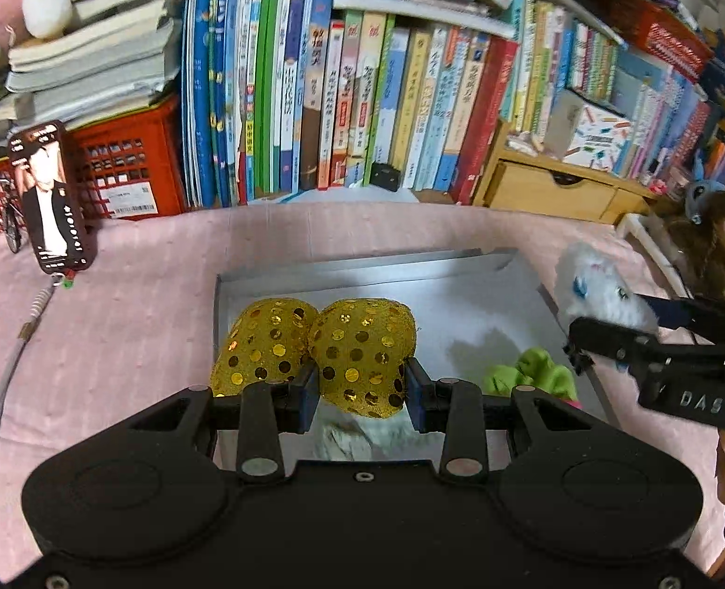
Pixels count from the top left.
* **which farther the plush toy at (594, 291) vs the table at (133, 315):** the table
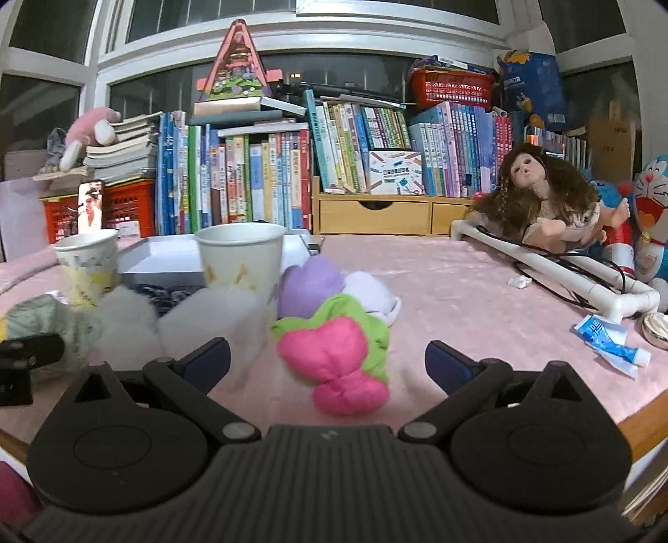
* **which farther the point at (203, 40) vs the doll at (543, 196):** the point at (203, 40)
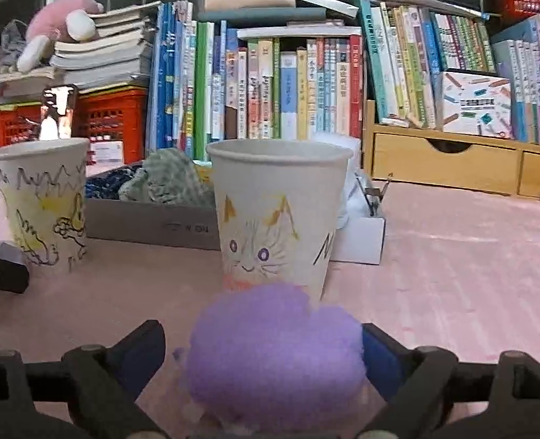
* **which farther the green checked cloth at (167, 183) vs the cat-face cup at (275, 217):** the green checked cloth
